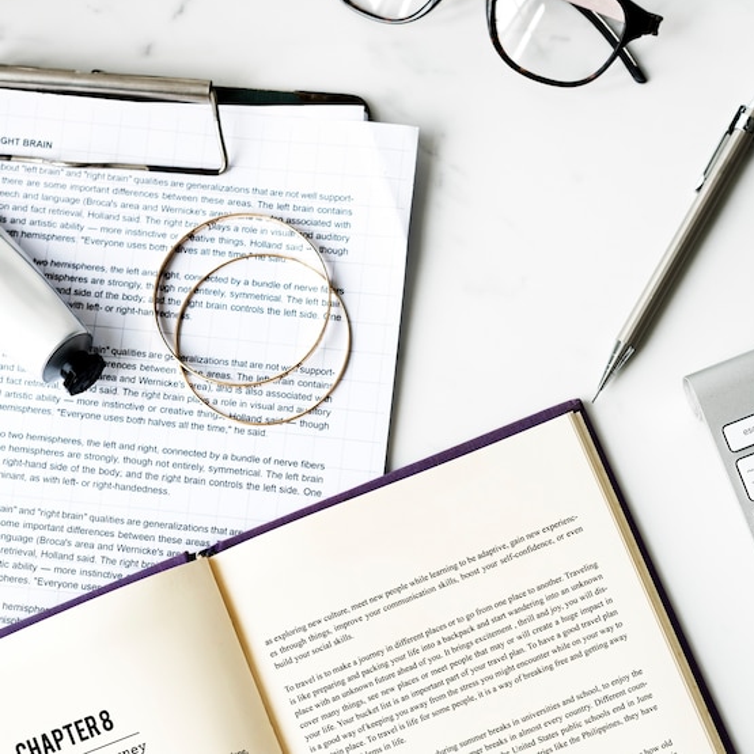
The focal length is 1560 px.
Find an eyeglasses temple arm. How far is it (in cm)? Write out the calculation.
Pixel: (614, 42)
Edges: (573, 4), (645, 82)
Apparent size = √((645 − 573)² + (82 − 4)²) = 106 px
Physical size ≈ 3.9 cm
Distance from the camera = focal length × physical size ÷ apparent size = 1560 × 3.9 ÷ 106 = 57.4 cm
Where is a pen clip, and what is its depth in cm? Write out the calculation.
Pixel: (720, 146)
Edges: (697, 189), (742, 105)
Apparent size = √((742 − 697)² + (189 − 105)²) = 95 px
Physical size ≈ 3.5 cm
Distance from the camera = focal length × physical size ÷ apparent size = 1560 × 3.5 ÷ 95 = 57.5 cm
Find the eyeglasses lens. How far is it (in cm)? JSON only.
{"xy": [556, 23], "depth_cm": 58.2}
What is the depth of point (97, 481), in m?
0.578
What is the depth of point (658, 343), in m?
0.575
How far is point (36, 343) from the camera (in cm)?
55.4
